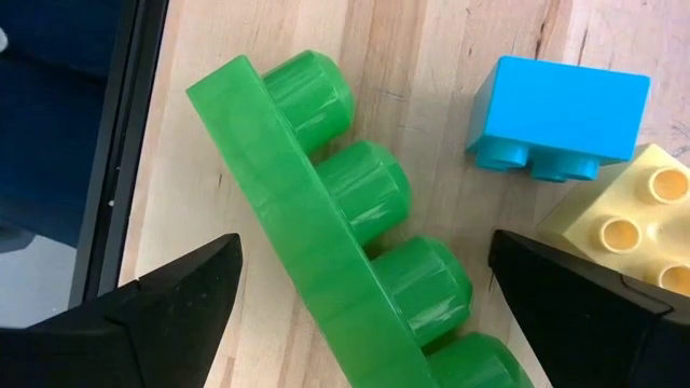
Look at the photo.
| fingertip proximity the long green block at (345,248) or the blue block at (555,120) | The long green block |
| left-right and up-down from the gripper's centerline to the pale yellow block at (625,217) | Right: 6 centimetres, then up: 2 centimetres |
